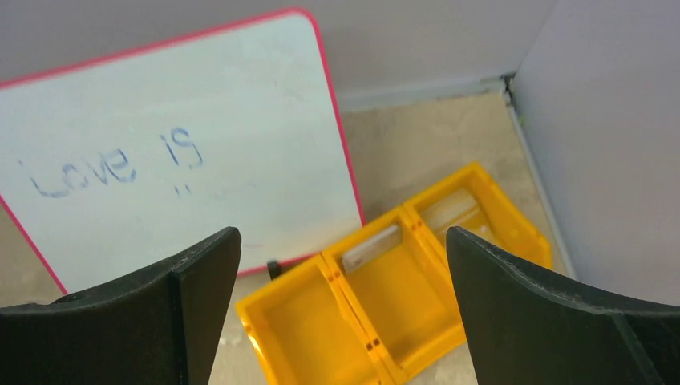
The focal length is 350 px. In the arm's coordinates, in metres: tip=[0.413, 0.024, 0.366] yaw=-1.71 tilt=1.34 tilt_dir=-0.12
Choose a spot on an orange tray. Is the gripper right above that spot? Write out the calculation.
Orange tray: at (385, 297)
Spot straight below the gripper: (364, 315)
Offset right in the picture ≈ 0.027 m
Offset up in the picture ≈ 0.032 m
Picture right, in the arm's axes = (cos(yaw), sin(yaw)) = (cos(-1.71), sin(-1.71)) = (-0.139, -0.990)
Picture up, in the arm's axes = (-sin(yaw), cos(yaw)) = (0.990, -0.139)
Move = offset right · picture right + offset up · picture up = 0.027 · (-0.139, -0.990) + 0.032 · (0.990, -0.139) = (0.028, -0.031) m
Target = tip + move = (0.413, 0.024) + (0.028, -0.031) = (0.441, -0.007) m
Distance to move = √(0.028² + (-0.031)²) = 0.042 m
Lined up (within 0.02 m)? 0.042 ≥ 0.02, so no
